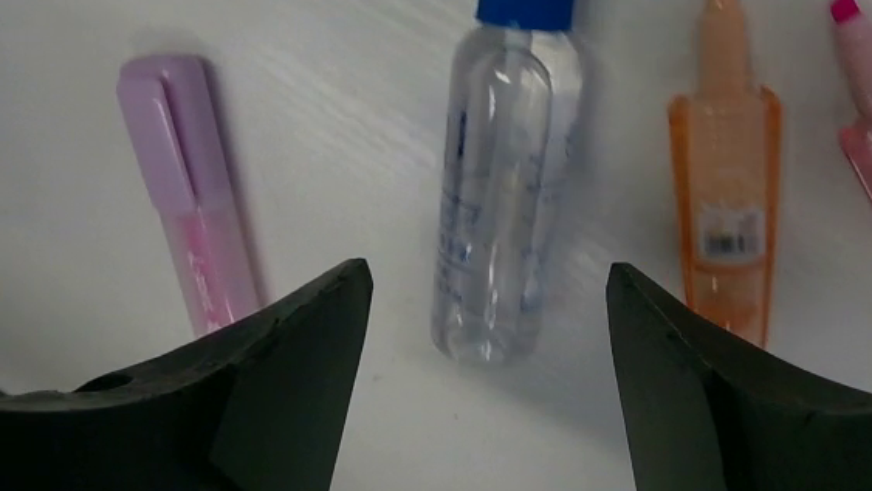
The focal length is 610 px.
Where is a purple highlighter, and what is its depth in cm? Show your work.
Location: (194, 203)
Edges: (151, 201), (231, 181)
Span in pixels = sqrt((231 - 151)**2 + (201 - 181)**2) = 82 px
Physical span ~ 2.3 cm
Distance from the camera = focal length * physical span / span in pixels = 610 * 2.3 / 82 = 17.1 cm
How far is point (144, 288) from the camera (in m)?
0.213
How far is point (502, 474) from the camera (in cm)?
21.9
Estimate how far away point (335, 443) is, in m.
0.123
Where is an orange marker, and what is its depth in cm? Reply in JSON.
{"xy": [722, 219], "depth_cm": 15.7}
